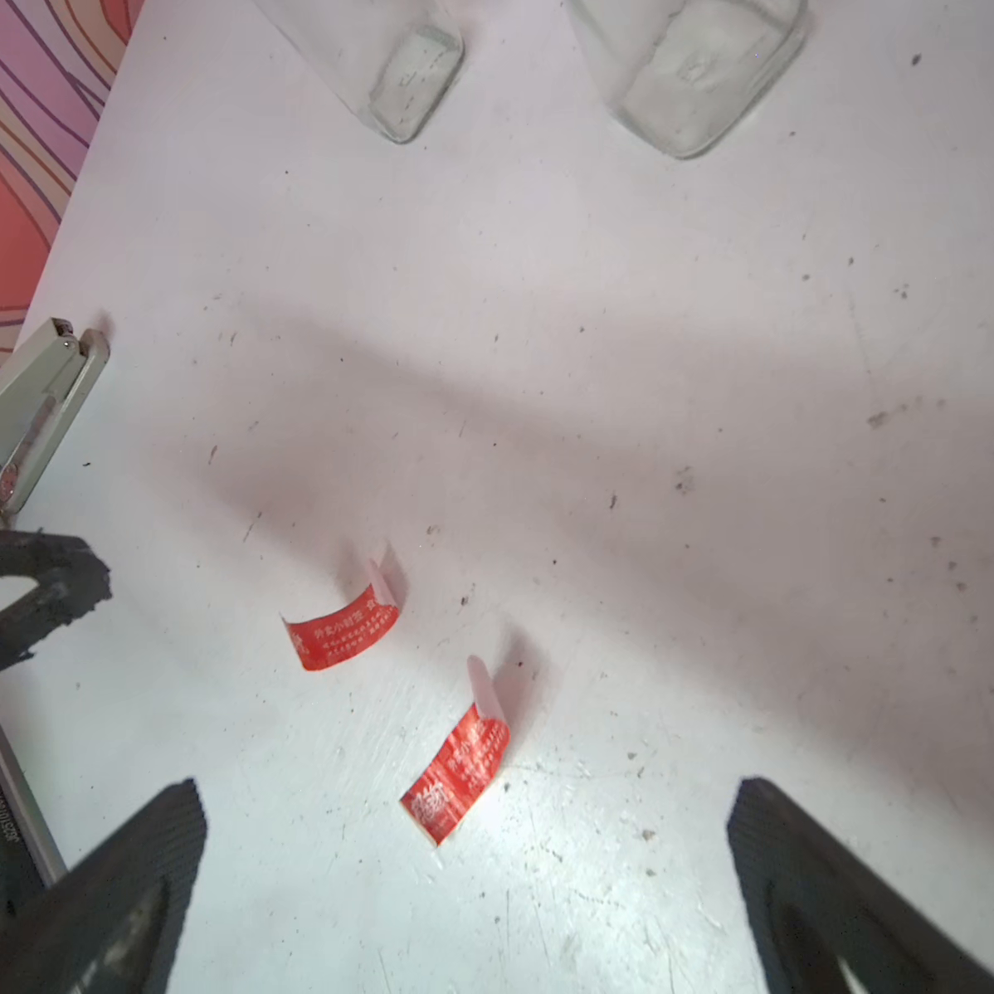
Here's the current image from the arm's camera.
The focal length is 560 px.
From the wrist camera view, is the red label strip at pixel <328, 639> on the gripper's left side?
yes
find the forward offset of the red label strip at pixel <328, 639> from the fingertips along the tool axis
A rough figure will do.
118 mm
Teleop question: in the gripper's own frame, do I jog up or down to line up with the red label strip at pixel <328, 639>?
down
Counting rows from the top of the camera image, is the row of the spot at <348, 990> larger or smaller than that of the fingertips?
larger
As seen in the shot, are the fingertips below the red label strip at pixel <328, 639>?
yes
